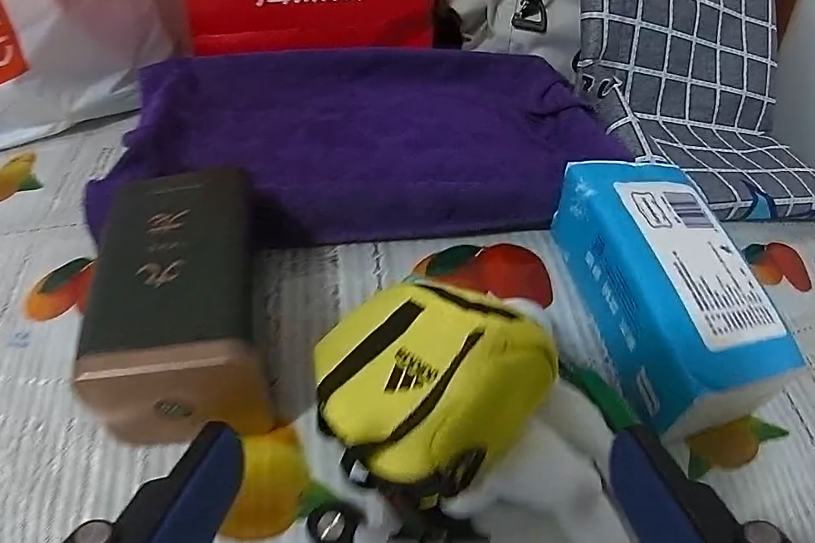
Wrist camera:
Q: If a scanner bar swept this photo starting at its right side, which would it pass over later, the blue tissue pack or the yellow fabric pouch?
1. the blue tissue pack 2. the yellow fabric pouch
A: 2
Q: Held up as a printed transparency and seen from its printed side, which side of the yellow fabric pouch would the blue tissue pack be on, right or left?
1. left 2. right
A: 2
